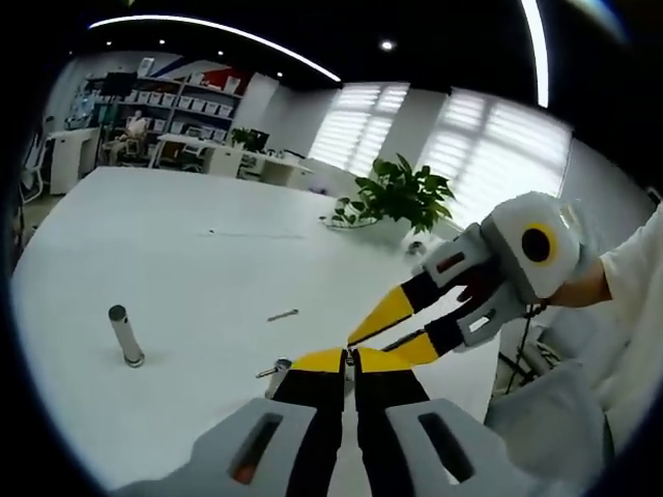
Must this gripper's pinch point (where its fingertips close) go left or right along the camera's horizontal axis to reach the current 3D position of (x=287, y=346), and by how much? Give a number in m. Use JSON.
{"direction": "left", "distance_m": 0.076}

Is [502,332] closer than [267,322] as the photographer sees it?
No

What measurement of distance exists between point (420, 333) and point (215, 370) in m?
0.195

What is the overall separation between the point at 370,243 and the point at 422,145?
2.283 meters

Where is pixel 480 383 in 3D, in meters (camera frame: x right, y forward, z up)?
(0.236, 0.284, -0.232)

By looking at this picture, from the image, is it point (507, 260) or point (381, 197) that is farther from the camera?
point (381, 197)

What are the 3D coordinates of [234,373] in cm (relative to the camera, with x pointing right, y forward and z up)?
(-11.4, 17.7, -12.3)

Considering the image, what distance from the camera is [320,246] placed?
0.565 meters

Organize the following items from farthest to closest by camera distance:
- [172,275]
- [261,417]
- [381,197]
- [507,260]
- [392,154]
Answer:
1. [392,154]
2. [381,197]
3. [172,275]
4. [507,260]
5. [261,417]

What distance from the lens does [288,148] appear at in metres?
4.436

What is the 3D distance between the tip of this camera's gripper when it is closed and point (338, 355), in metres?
0.020

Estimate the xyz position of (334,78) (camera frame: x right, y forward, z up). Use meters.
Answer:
(-0.240, 3.139, 3.255)

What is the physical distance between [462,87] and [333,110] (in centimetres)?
250.2

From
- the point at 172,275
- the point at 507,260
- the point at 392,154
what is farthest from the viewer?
the point at 392,154

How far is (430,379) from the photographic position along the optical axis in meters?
0.270

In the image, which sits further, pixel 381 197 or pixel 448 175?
pixel 448 175

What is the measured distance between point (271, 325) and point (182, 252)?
21.2 centimetres

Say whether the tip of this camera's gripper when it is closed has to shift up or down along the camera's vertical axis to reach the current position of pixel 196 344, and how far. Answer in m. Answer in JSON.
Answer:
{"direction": "down", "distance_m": 0.041}

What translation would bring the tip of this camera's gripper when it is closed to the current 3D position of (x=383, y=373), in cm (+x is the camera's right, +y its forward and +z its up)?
(1.1, -3.8, 1.0)

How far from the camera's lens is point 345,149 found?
11.108ft

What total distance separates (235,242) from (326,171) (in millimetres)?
3446

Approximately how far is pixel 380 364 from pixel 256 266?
333 mm

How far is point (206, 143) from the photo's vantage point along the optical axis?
2.271 metres

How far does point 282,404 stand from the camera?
0.057 m

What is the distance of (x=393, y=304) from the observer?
12.9cm

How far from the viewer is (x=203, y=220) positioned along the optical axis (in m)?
0.429

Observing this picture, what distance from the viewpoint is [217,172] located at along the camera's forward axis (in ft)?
7.439
